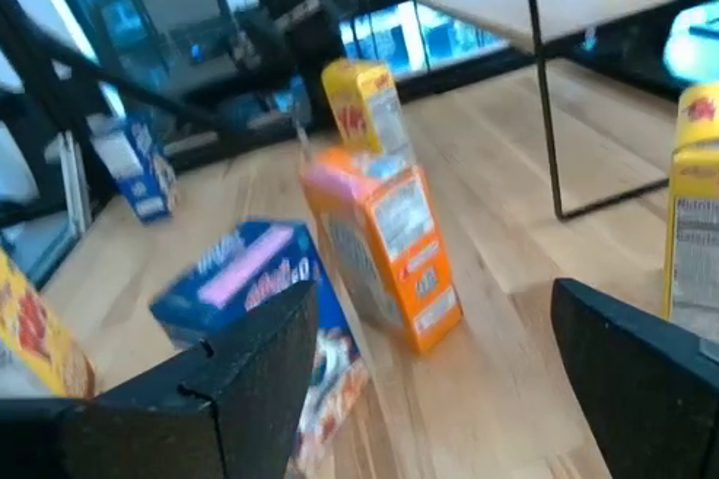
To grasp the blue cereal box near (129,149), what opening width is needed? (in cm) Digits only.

7.0

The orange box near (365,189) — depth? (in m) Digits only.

0.253

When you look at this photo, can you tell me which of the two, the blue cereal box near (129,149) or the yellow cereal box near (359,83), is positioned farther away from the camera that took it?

blue cereal box

